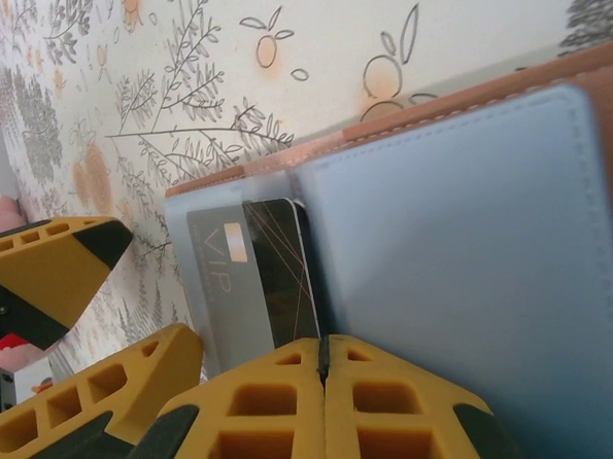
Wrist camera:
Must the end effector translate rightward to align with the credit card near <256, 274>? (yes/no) no
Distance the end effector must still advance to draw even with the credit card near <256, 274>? 0.8 in
